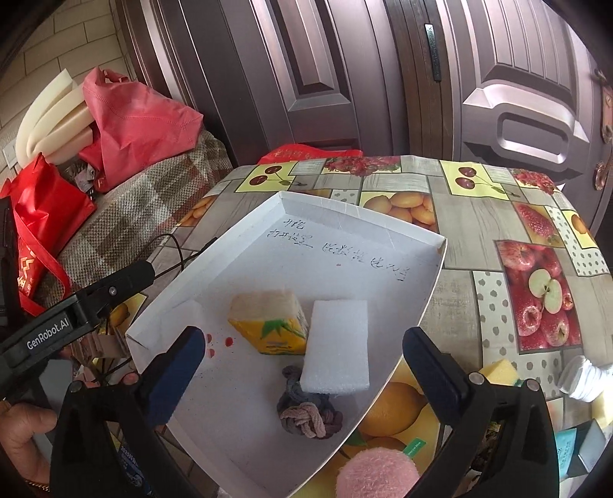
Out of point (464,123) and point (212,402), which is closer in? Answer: Point (212,402).
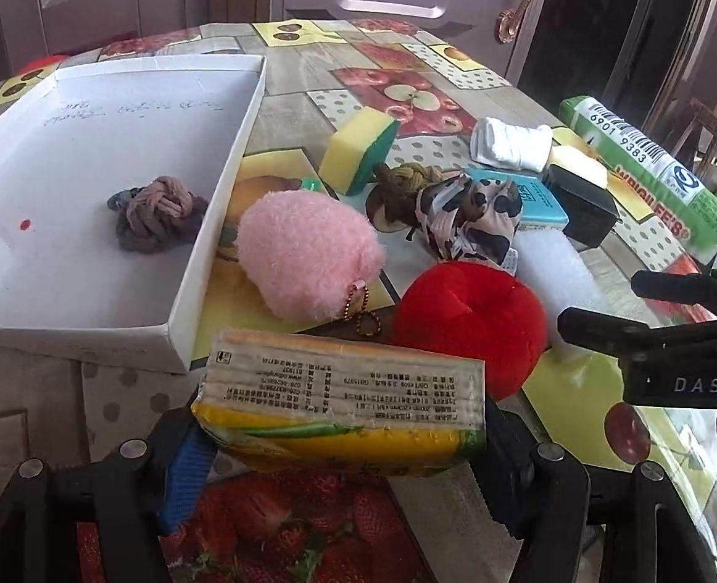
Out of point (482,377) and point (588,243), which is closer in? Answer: Point (482,377).
